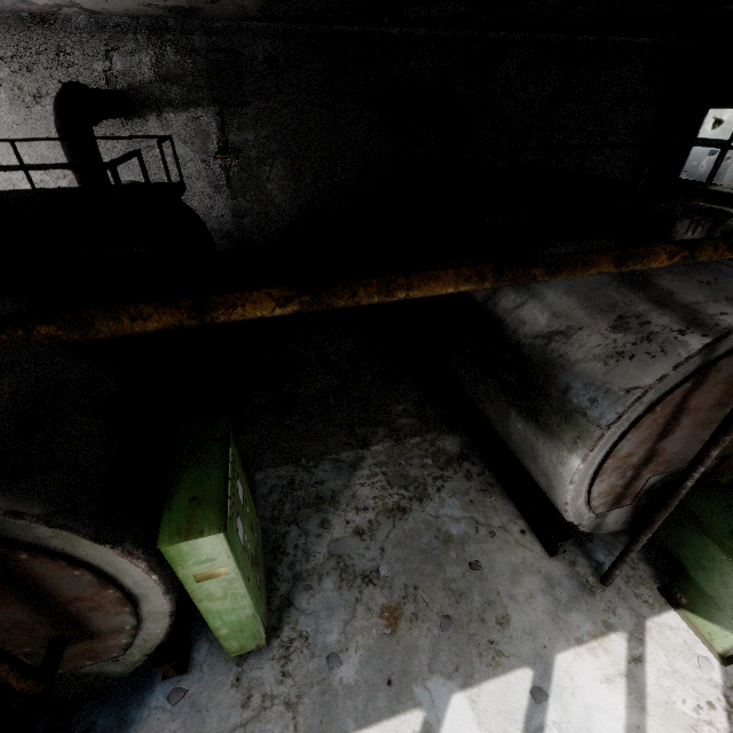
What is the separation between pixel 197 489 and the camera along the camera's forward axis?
316cm

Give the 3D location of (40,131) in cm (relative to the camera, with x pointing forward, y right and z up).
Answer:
(974, -866, 626)

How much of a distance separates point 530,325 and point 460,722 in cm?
440

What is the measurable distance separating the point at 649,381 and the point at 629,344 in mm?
452

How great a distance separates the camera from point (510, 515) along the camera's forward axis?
5641mm

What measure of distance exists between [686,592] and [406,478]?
3.78m

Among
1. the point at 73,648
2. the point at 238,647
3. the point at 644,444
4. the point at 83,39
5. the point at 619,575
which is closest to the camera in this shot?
the point at 73,648

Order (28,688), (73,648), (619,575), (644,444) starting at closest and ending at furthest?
(28,688)
(73,648)
(644,444)
(619,575)

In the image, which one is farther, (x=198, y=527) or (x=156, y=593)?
(x=156, y=593)

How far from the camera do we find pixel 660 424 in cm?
371

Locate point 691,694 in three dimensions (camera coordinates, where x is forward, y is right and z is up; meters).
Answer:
(3.94, 3.49, -3.52)

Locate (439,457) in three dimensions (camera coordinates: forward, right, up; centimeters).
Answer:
(657, 130, -163)

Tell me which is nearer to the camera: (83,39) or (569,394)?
(569,394)

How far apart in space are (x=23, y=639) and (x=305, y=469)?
3.87 m

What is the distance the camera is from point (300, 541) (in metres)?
5.33

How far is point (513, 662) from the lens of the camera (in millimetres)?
4164

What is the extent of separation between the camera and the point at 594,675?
407 centimetres

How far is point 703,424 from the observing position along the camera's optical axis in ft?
13.0

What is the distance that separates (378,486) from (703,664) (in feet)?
14.2

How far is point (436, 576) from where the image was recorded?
194 inches

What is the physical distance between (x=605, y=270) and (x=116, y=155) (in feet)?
43.3

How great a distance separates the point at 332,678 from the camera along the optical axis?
4.05 m
